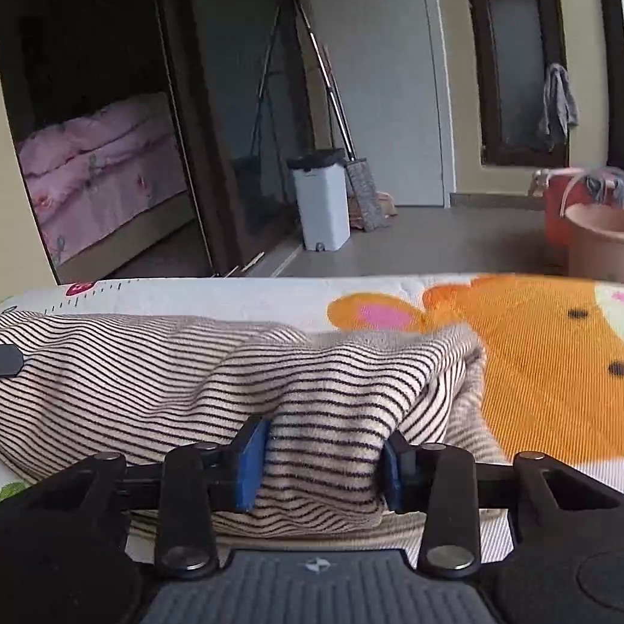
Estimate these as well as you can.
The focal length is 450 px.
**Estimate the physical length of the white bin at (320,172) from the picture.
[A] 86 centimeters
[B] 40 centimeters**
B

**Which lies at a shorter distance from the camera: the white bin at (320,172) or the orange cartoon animal at (571,393)?
[A] the white bin
[B] the orange cartoon animal**
B

**Estimate depth: the striped garment at (140,387).
[A] 19 centimeters
[B] 5 centimeters
[C] 10 centimeters**
A

